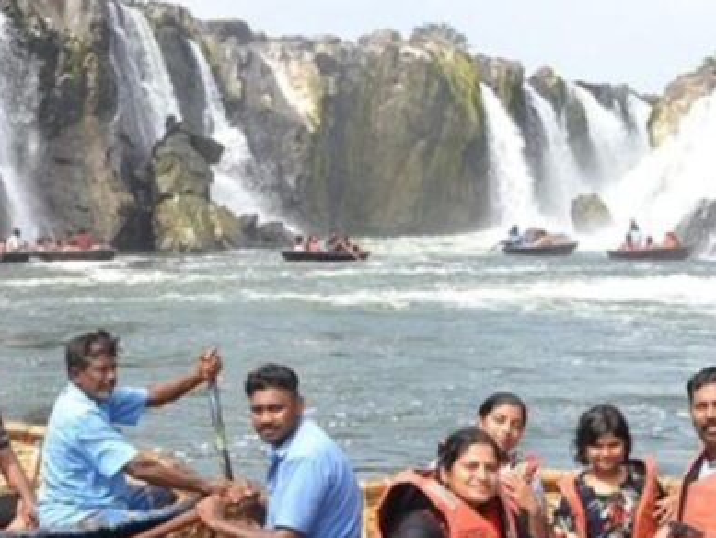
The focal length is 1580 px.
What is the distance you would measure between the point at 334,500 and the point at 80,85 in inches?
1819

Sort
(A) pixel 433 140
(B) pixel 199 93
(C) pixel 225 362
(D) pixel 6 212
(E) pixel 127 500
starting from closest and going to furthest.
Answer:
(E) pixel 127 500
(C) pixel 225 362
(D) pixel 6 212
(B) pixel 199 93
(A) pixel 433 140

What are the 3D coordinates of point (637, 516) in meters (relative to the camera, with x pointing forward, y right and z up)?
(6.55, 1.15, -1.02)

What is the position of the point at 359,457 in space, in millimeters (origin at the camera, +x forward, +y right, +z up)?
(11671, 13, -1396)

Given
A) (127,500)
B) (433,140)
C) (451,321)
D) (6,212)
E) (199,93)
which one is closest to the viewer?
(127,500)

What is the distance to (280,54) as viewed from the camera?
71.1 m

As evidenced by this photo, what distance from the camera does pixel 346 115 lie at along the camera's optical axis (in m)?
73.7

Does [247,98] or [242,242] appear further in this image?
[247,98]

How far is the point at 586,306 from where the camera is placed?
26.1 meters

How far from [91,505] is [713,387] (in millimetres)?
2981

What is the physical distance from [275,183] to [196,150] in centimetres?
1432

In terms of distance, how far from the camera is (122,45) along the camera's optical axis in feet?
185

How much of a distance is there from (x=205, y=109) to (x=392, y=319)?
40634 mm

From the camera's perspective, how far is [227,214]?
5382 cm

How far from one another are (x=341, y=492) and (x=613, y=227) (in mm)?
60873

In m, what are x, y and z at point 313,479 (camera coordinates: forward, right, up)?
(5.85, -0.16, -0.78)

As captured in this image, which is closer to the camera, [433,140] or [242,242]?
[242,242]

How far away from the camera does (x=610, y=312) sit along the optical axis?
24.9m

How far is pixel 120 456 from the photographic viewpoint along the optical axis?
7.15 m

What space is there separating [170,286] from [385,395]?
16902 mm

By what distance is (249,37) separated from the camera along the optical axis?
77.8 metres

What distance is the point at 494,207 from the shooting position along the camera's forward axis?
257 feet

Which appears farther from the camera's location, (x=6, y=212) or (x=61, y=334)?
(x=6, y=212)
